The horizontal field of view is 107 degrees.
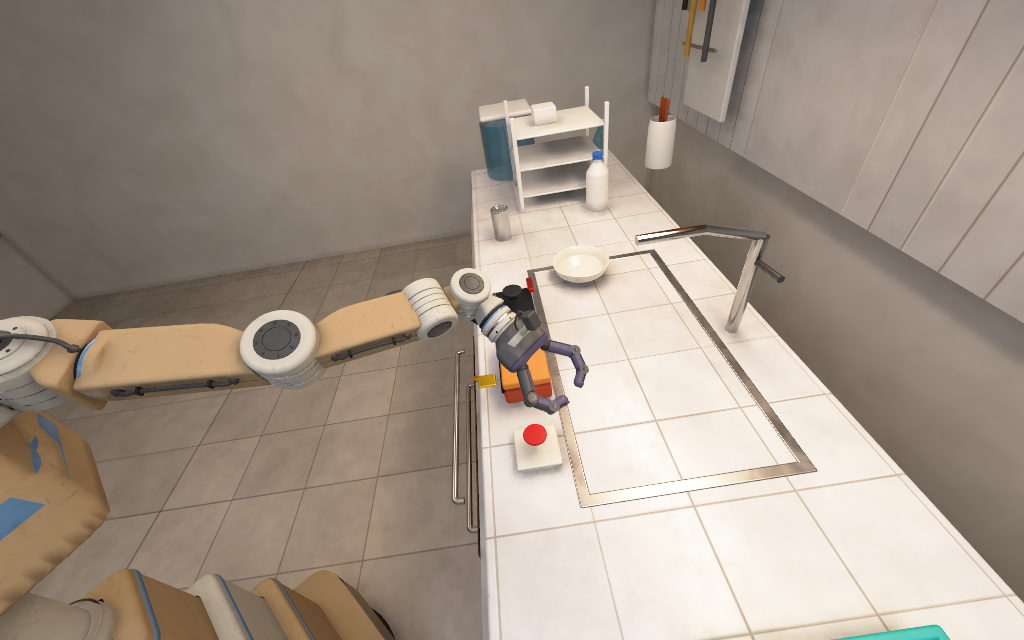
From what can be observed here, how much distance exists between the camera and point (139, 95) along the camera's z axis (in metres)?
2.608

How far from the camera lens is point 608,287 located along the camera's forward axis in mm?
1181

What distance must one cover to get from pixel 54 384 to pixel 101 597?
1.792ft

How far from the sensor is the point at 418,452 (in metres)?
1.875

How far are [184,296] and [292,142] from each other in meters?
1.703

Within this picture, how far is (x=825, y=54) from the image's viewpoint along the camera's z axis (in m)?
1.370

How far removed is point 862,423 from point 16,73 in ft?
16.823

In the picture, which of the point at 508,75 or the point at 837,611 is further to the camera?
the point at 508,75

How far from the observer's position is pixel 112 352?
18.43 inches

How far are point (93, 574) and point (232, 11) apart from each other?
10.134 feet

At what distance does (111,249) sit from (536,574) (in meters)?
4.482

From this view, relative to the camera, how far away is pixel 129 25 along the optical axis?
237.4 centimetres

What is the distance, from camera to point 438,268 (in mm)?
3118

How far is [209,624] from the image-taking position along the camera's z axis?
81.8cm

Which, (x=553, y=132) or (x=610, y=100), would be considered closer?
(x=553, y=132)

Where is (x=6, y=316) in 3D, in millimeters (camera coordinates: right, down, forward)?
(-4033, -28, 3063)

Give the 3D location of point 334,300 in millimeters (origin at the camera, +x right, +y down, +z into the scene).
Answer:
(-1374, -151, 2971)

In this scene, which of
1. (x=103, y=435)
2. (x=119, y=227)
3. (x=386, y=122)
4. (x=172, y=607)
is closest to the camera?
(x=172, y=607)

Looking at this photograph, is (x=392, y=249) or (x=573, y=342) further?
(x=392, y=249)

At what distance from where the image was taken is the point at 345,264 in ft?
11.068

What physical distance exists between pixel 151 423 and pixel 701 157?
3.724m

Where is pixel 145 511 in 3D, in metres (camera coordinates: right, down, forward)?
(-1.751, 0.915, 1.834)

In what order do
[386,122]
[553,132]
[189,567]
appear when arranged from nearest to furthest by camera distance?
[553,132] → [189,567] → [386,122]
